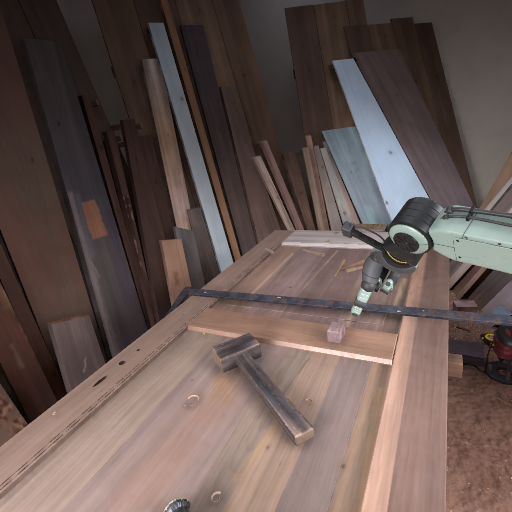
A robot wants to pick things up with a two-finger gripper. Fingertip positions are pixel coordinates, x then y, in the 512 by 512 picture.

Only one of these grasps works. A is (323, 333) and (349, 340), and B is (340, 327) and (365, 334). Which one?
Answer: A

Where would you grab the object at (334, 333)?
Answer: [[324, 333], [350, 338]]

